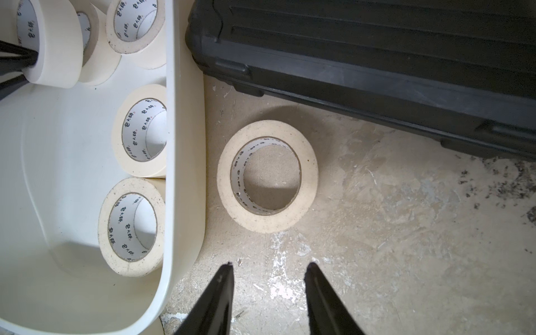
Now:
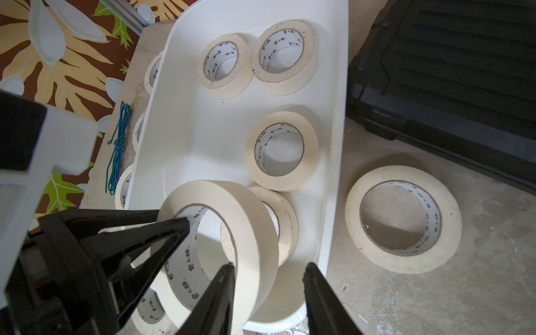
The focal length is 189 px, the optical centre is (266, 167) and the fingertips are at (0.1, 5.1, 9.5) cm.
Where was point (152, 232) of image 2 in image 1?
out of view
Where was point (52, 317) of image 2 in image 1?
out of view
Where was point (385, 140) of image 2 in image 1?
[256, 97]
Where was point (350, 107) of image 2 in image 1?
[203, 66]
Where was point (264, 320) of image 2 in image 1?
[122, 327]
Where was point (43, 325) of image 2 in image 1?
out of view
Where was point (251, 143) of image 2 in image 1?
[117, 129]
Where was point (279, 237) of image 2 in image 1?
[157, 229]
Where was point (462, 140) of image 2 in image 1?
[297, 78]
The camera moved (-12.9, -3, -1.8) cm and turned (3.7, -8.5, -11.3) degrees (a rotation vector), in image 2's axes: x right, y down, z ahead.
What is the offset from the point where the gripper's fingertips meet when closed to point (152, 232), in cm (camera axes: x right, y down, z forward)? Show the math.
Match in image 1: out of view, so can't triangulate
Depth by eye ≈ 14.5 cm
Right of the camera ≈ -8.8 cm
Down from the camera ≈ 4.7 cm
From the fingertips = (right, down, depth) - fingertips = (-8.8, 4.7, 14.5) - (0.1, 5.1, 9.5) = (-8.9, -0.4, 5.0) cm
Between the fingers? no
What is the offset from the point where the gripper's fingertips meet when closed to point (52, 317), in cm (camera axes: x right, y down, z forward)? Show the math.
Match in image 1: out of view, so can't triangulate
Depth by eye ≈ 8.3 cm
Right of the camera ≈ -9.4 cm
Down from the camera ≈ 6.2 cm
From the fingertips = (right, down, depth) - fingertips = (-9.4, 6.2, 8.3) - (0.1, 5.1, 9.5) = (-9.5, 1.1, -1.2) cm
Between the fingers? no
